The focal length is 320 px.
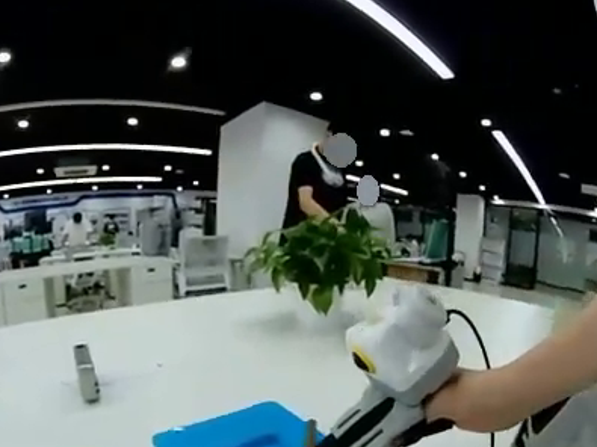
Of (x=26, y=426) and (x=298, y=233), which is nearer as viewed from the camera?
(x=26, y=426)

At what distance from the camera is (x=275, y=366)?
1.899 ft

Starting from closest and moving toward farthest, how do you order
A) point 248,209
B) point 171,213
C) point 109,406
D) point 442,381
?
1. point 442,381
2. point 109,406
3. point 248,209
4. point 171,213

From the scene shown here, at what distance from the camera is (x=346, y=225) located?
823 mm

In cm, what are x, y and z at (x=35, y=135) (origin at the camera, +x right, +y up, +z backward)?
(-366.0, 160.3, -334.9)

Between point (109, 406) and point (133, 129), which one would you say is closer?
point (109, 406)

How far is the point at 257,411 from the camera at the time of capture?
13.20 inches

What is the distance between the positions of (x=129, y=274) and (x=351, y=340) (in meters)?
2.700

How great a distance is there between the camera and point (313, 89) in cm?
328.4

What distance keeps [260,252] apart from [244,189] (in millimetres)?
2742

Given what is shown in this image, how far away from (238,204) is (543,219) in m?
5.038

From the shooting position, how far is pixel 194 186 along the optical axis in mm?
5634

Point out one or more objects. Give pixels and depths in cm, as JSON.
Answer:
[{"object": "potted plant", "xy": [318, 258], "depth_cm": 73.4}]

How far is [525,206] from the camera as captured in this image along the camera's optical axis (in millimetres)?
4747

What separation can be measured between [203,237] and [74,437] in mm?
2728

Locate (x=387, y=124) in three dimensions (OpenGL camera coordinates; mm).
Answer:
(1153, 1352, -3976)

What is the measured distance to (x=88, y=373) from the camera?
376 mm

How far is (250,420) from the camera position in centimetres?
32.6
